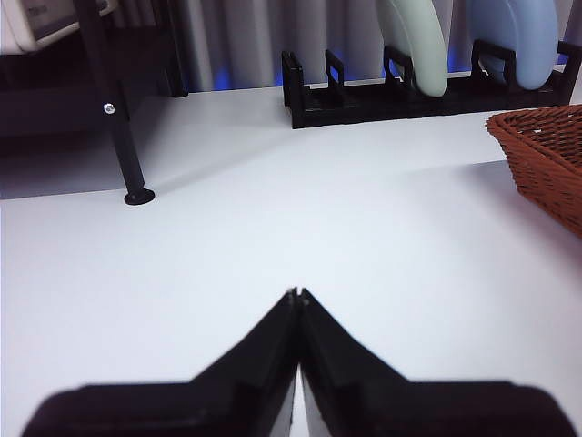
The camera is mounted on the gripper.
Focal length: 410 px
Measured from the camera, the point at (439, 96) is 0.573 meters away.
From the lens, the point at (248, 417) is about 0.063 meters away.
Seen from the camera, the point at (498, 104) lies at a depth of 0.582 meters.
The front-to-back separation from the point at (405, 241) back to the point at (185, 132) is 0.228 meters.
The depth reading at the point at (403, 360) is 0.240 meters.
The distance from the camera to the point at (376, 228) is 0.354 meters.
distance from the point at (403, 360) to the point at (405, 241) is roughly 0.118 meters
